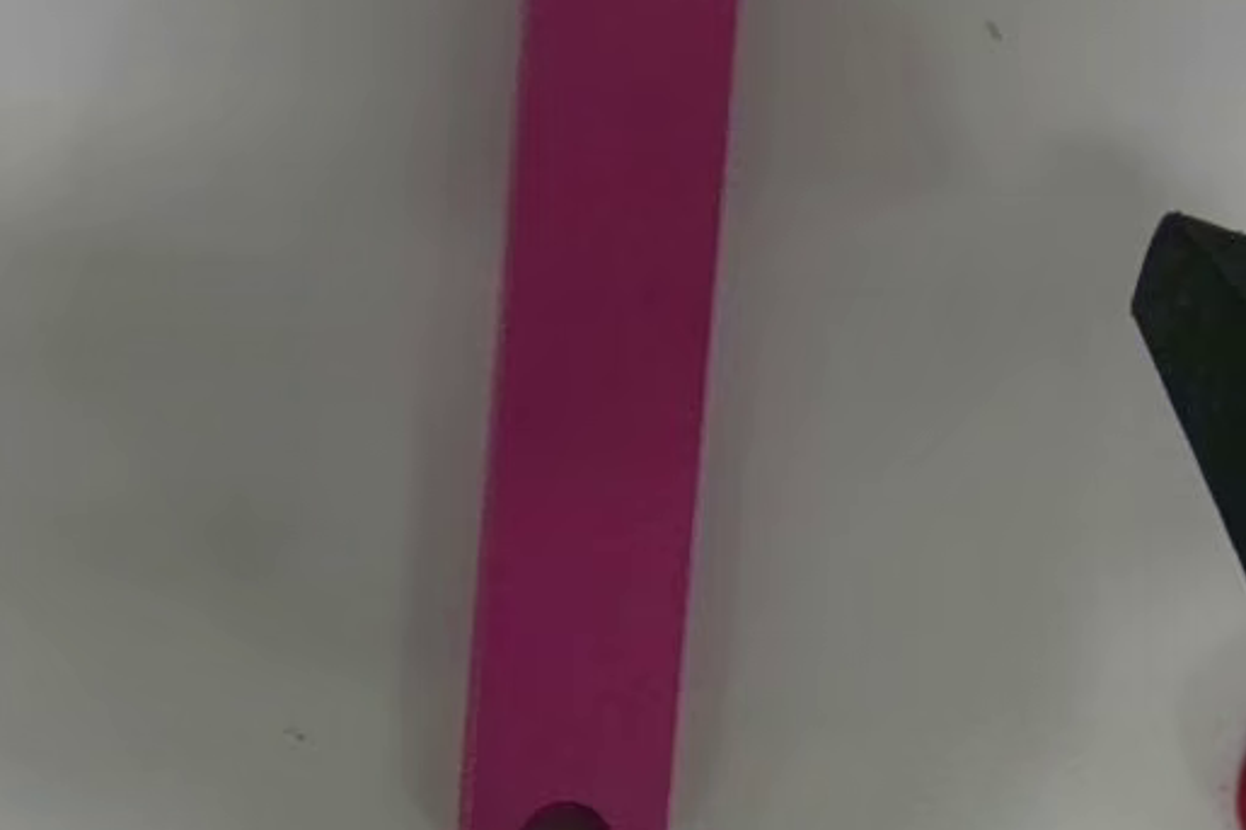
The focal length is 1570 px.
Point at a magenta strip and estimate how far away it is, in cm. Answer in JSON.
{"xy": [610, 202], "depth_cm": 13.1}
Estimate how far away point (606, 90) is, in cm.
13.0
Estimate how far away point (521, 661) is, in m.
0.134
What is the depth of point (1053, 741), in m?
0.145
